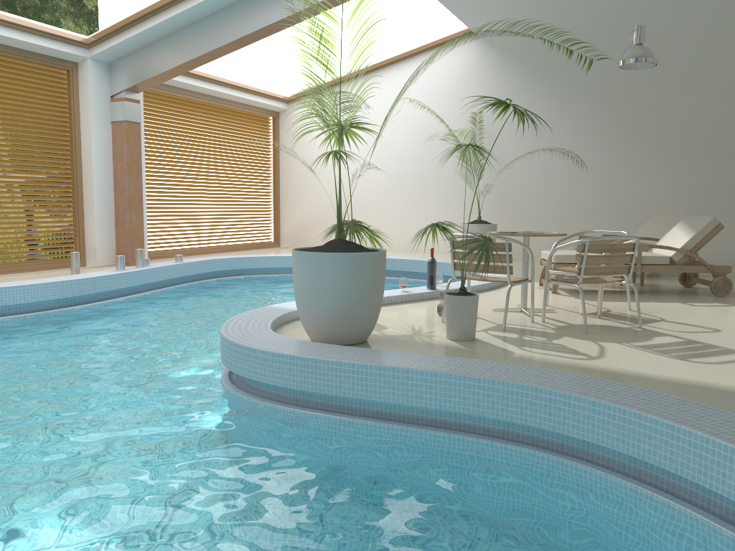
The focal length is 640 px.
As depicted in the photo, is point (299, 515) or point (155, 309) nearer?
point (299, 515)

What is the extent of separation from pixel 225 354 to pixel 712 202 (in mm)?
9514

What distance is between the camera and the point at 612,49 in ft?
36.5

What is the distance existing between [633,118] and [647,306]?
6.13 m

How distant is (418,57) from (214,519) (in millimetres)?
11602

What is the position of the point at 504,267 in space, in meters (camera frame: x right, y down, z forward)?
(1.08, -0.06, 4.98)

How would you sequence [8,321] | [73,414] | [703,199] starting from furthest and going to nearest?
1. [703,199]
2. [8,321]
3. [73,414]

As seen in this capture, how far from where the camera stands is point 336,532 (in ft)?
7.75

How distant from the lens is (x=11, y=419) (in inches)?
141

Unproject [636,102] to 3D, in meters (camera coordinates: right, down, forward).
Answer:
(4.67, -3.01, 11.05)

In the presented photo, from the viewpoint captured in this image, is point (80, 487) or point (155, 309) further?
point (155, 309)

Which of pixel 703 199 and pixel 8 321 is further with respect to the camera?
pixel 703 199

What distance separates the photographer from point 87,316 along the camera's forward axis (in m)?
6.88

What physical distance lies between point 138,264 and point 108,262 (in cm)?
132

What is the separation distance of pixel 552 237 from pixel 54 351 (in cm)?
907

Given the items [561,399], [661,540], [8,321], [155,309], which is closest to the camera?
[661,540]

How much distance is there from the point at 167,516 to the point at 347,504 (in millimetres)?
706

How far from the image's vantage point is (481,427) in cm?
340

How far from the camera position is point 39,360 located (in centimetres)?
492

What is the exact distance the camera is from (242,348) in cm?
399

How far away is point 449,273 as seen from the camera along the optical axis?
9.91 meters

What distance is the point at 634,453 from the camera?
2758mm

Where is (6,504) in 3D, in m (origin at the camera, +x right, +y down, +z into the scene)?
(-1.45, 0.92, 2.57)
